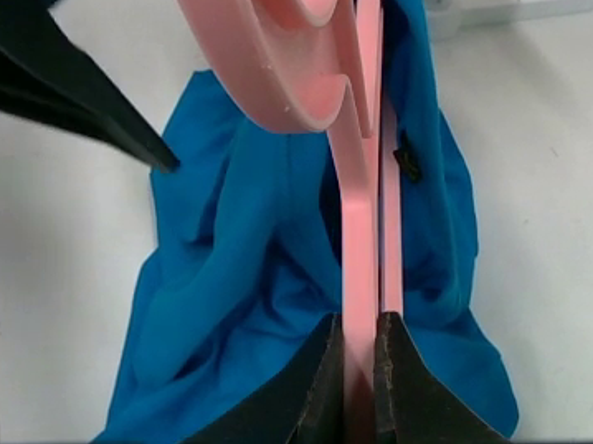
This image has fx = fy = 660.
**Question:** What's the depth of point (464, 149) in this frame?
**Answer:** around 51.4 centimetres

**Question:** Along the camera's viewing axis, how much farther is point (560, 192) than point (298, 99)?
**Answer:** around 39.7 centimetres

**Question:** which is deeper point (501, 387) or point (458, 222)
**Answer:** point (458, 222)

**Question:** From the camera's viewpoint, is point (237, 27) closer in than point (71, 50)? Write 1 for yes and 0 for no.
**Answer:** 1

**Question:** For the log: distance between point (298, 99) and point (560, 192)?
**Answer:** around 44.6 centimetres

